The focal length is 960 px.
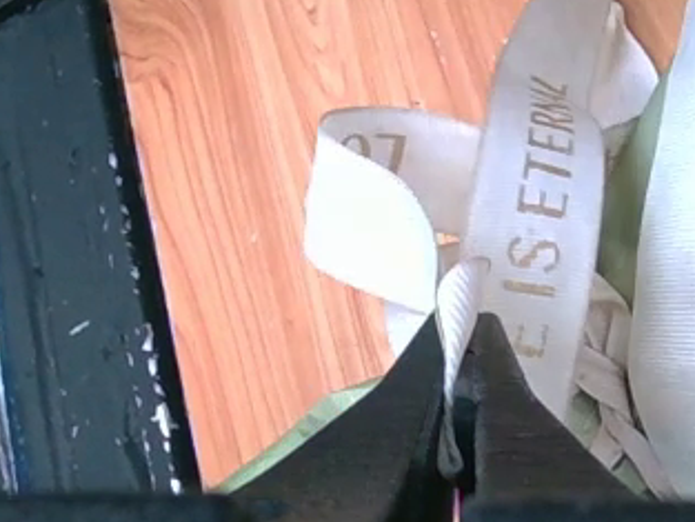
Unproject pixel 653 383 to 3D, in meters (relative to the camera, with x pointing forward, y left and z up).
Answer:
(0.175, -0.058, -0.023)

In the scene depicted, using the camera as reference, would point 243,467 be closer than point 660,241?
No

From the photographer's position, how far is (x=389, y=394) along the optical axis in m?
0.108

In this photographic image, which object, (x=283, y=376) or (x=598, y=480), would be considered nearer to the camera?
(x=598, y=480)

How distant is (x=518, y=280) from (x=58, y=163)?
0.245 metres

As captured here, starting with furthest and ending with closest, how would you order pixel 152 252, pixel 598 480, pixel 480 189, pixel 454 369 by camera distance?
pixel 152 252, pixel 480 189, pixel 454 369, pixel 598 480

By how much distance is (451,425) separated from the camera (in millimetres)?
99

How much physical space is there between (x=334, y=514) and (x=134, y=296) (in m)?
0.273

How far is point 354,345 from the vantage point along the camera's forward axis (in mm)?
289

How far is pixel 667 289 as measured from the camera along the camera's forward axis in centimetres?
17.4

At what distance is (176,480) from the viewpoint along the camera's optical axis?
31.4cm

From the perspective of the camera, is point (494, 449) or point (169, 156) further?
point (169, 156)

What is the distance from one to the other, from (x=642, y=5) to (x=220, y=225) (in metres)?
0.153

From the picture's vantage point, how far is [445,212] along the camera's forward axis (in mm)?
179

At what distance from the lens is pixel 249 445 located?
11.86 inches

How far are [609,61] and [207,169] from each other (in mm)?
144

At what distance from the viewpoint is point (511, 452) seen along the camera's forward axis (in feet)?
0.292

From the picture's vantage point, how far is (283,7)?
1.089 feet

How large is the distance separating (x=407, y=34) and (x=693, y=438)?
0.174 m

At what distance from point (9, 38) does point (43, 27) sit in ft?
0.054

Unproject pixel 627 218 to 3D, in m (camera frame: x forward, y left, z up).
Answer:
(0.195, -0.059, 0.009)

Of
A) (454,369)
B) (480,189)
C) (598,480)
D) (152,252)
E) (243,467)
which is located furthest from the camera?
(152,252)

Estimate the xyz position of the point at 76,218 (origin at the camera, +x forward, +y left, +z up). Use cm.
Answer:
(36.1, 9.4, 1.6)
